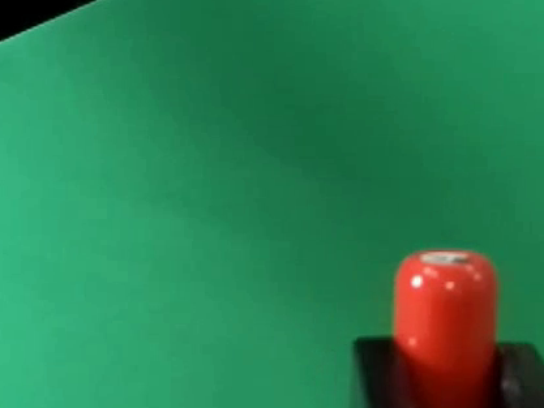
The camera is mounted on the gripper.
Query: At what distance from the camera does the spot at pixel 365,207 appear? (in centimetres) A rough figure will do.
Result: 38 cm
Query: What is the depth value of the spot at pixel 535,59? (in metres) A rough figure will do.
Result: 0.41 m
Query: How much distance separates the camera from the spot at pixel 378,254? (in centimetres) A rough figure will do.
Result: 37 cm
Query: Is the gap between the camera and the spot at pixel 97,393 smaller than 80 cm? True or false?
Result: True
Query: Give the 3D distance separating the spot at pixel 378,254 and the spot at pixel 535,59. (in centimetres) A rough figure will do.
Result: 11 cm
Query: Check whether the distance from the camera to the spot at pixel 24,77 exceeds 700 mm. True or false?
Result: False
